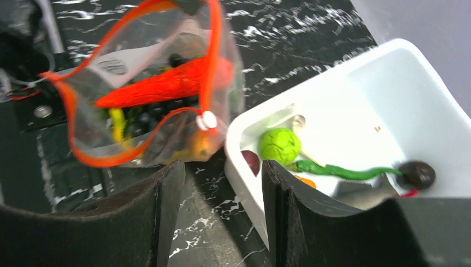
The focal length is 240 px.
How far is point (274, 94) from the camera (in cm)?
49.6
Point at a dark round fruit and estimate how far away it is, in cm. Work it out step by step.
Position in the image: (419, 176)
Opposite edges: (415, 188), (418, 160)
Apparent span = √((418 - 415)² + (188 - 160)²) = 28 px
True span ≈ 5.6 cm
Distance = focal length × true span / apparent span = 240 × 5.6 / 28 = 48.0 cm
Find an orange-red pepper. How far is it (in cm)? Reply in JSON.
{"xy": [175, 84], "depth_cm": 23.2}
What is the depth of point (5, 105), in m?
0.357
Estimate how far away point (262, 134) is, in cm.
42.9
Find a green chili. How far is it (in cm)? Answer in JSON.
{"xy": [301, 166], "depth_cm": 43.1}
